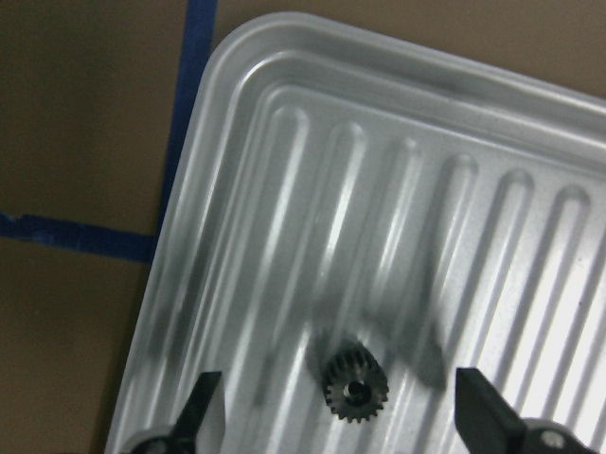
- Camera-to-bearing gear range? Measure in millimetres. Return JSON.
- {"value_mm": 150}
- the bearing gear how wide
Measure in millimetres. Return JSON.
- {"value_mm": 22}
